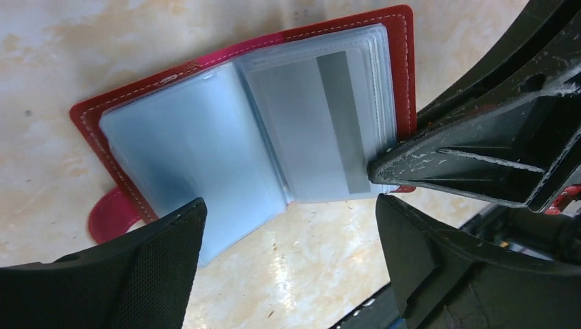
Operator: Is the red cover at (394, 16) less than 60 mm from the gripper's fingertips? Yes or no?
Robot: no
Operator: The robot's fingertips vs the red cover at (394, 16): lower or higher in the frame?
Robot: lower
